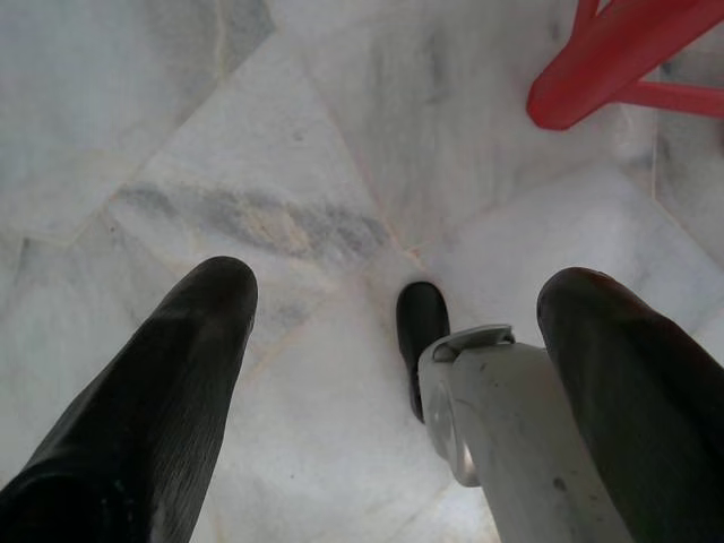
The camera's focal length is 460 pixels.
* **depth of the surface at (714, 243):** 24.5 inches
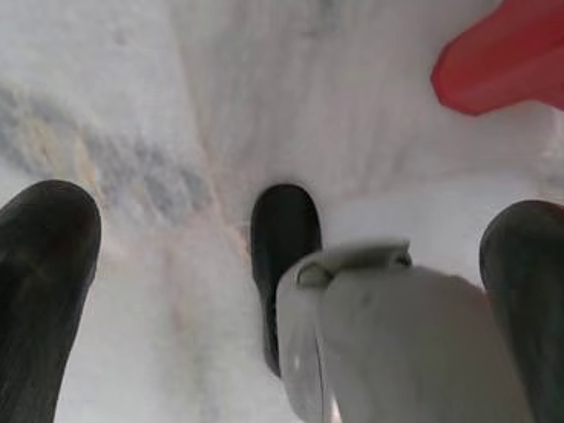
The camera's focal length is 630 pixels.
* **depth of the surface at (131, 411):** 24.5 inches
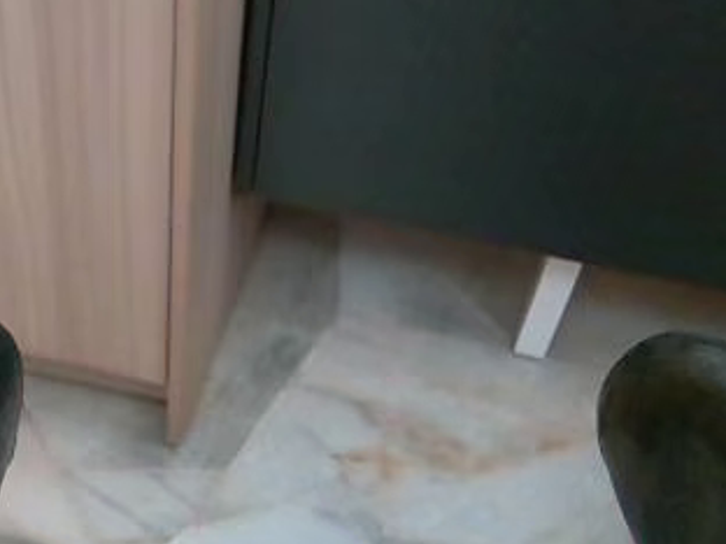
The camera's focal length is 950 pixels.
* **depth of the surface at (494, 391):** 45.0 inches
